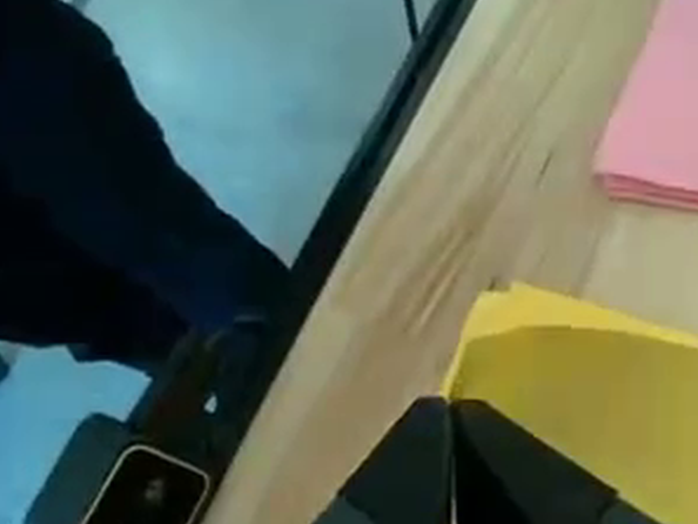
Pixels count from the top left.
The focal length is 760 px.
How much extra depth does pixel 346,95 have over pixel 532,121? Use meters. Approx. 1.26 meters
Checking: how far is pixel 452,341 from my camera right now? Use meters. Approx. 0.26 meters
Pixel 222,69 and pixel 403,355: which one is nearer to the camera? Pixel 403,355
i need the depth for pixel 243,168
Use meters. Approx. 1.57 meters
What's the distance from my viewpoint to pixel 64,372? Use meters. Approx. 1.50 meters
